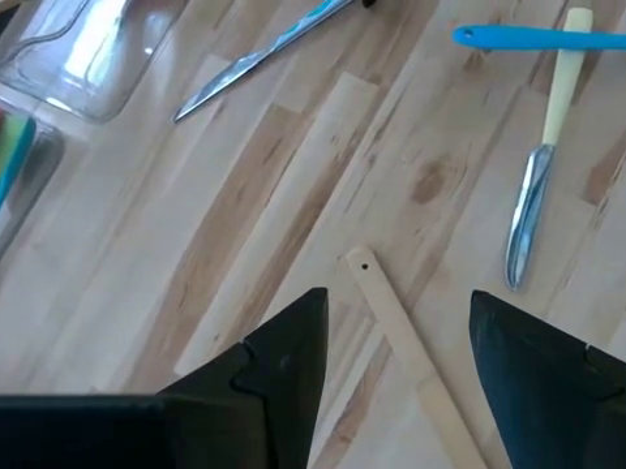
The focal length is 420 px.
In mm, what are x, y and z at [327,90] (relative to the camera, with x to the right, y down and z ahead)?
(13, -121, 355)

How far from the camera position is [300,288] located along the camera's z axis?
330 mm

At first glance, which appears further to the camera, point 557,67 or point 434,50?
point 434,50

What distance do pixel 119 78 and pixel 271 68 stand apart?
0.155m

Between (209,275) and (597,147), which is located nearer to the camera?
(597,147)

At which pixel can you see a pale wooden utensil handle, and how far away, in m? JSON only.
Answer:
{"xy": [401, 340], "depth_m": 0.298}

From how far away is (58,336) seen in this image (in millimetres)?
387

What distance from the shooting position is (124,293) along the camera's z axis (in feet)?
1.234

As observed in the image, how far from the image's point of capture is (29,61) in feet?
1.504

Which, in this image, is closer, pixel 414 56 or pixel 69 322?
pixel 414 56

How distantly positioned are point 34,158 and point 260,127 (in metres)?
0.232

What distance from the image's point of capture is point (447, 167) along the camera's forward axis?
313 mm

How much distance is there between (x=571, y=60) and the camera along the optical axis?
0.949ft

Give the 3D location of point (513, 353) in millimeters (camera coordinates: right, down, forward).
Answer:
(38, 22, 75)

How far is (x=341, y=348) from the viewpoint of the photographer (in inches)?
12.29

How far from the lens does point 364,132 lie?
338mm

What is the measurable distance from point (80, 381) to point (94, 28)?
0.337 meters

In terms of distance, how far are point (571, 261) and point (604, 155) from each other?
8.1 cm
